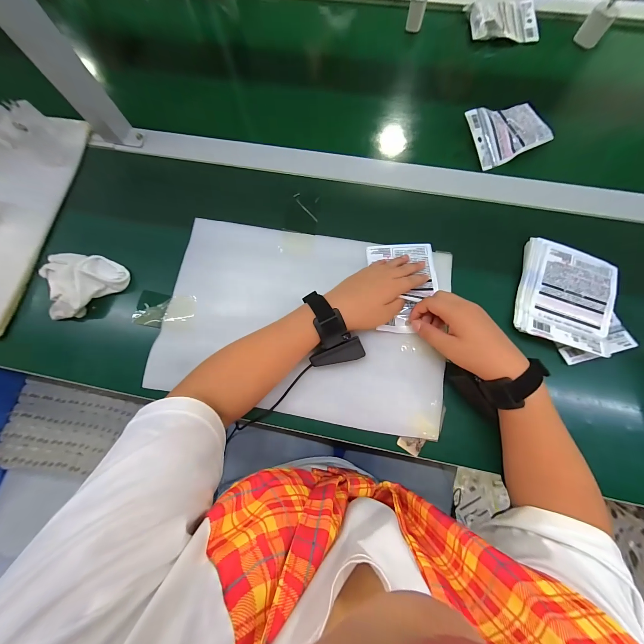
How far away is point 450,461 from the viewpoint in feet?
1.154

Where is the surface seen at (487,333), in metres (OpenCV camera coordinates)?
(0.191, 0.014, 0.313)

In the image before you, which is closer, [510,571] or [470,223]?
[510,571]

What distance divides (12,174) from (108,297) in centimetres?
47.9

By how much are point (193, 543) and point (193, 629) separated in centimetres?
4.5

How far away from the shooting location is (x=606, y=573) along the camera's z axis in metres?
0.243

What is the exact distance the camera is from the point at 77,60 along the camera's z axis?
0.398 m

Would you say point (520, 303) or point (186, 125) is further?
point (186, 125)

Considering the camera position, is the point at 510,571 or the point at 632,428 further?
the point at 632,428

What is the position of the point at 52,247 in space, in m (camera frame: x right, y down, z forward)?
(-0.444, -0.123, 0.446)

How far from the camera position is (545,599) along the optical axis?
21.1 centimetres

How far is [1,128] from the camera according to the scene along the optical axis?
46.5 cm

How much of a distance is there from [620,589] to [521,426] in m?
0.139

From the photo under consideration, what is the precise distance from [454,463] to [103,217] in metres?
0.725

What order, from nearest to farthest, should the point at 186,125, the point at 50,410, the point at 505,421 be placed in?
the point at 505,421 < the point at 50,410 < the point at 186,125

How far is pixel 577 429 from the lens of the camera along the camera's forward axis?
1.185 feet

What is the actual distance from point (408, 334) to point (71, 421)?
0.711 metres

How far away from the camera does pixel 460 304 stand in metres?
0.336

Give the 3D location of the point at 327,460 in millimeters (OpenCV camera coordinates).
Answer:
(9, 248, 484)

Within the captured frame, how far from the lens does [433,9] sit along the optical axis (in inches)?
21.15

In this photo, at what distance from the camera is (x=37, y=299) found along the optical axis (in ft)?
1.461

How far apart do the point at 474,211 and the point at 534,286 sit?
26.6 cm

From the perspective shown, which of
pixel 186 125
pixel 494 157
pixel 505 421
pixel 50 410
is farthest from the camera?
pixel 186 125
